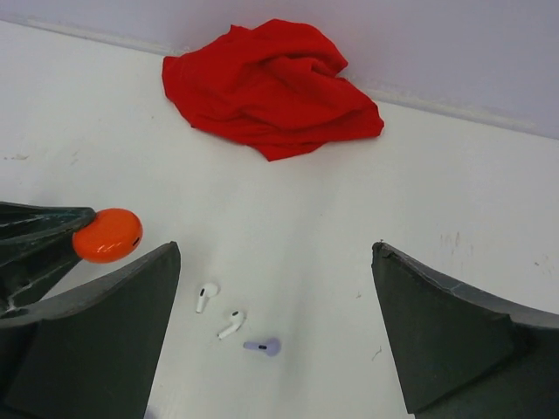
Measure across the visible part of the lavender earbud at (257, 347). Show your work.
Actual size ≈ 3.4 cm
Edge pixels: (244, 347), (280, 347)
Size in the image = 280 - 244 = 36 px
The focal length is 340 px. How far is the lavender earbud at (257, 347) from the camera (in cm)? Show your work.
Depth = focal length × actual size / size in the image = 340 × 3.4 / 36 = 32.1 cm
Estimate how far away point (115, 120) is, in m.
0.48
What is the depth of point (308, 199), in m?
0.43
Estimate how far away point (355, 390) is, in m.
0.31
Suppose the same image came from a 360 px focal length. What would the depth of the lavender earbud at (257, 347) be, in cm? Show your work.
Depth = focal length × actual size / size in the image = 360 × 3.4 / 36 = 34.0 cm
